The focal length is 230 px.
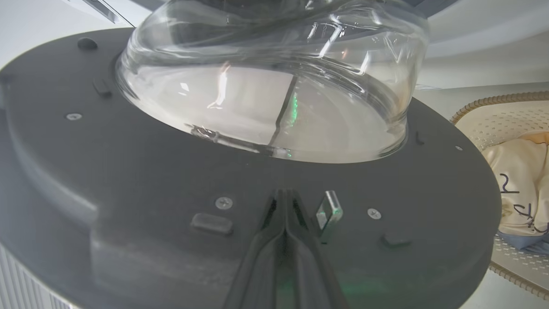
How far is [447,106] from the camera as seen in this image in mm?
523

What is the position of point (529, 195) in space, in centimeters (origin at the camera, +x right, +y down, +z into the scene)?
(36.6, 5.8, 30.8)

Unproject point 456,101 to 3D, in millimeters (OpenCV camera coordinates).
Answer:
(405, -119, 499)

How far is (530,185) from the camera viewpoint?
311 mm

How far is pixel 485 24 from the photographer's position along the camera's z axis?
210mm

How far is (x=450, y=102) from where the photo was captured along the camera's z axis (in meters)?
0.512

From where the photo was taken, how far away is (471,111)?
34.8 cm

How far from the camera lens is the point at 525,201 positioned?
0.310m

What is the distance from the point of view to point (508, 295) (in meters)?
0.357

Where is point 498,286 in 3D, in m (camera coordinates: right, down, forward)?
(0.392, 0.232, 0.373)

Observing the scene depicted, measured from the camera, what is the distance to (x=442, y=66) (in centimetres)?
34.1

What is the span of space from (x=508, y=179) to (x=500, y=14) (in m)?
0.265

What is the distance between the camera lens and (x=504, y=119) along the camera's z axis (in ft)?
1.117
